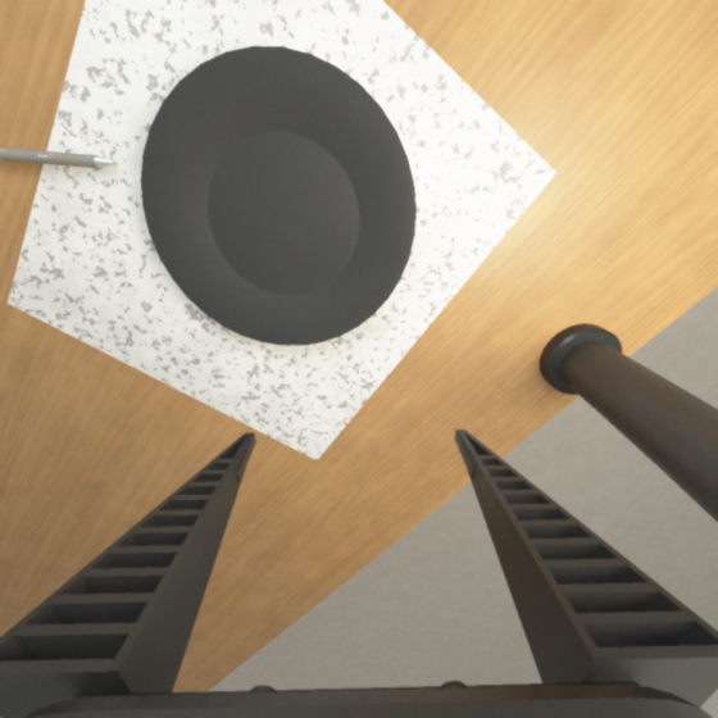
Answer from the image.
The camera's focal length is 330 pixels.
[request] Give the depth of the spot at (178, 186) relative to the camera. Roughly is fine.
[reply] Approximately 32 cm.
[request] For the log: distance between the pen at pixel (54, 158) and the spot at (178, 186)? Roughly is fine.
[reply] Close to 11 cm.
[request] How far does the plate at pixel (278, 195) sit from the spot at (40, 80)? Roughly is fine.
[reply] Straight line: 22 cm.
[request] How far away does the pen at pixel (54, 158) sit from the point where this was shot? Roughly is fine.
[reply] That's 31 cm.
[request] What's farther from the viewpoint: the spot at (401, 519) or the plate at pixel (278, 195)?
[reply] The spot at (401, 519) sits farther back.
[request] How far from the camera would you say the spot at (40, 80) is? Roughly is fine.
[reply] The depth is 29 cm.
